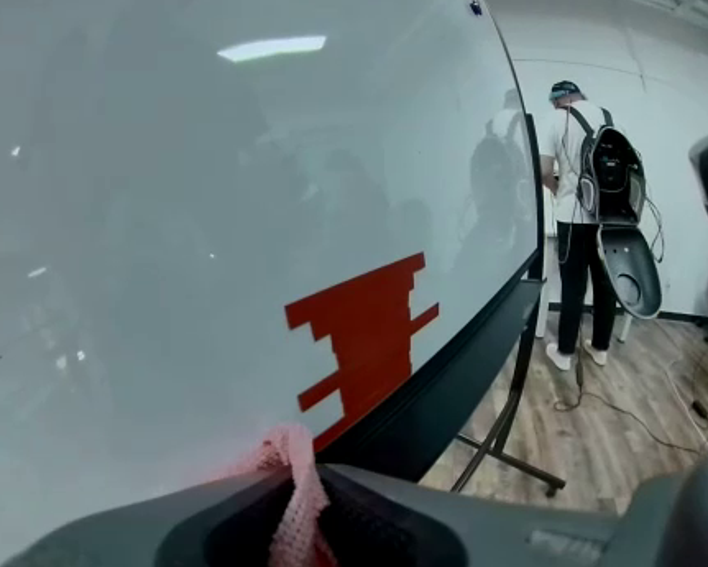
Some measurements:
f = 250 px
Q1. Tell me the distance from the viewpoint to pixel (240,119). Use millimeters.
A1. 77 millimeters

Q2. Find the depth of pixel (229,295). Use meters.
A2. 0.078 meters

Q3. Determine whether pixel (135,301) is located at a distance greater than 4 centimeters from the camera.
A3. Yes

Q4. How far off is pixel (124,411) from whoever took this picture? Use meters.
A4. 0.051 meters

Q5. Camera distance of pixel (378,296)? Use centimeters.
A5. 13.6 centimeters

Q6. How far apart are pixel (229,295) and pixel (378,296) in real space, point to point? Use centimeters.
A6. 8.1 centimeters

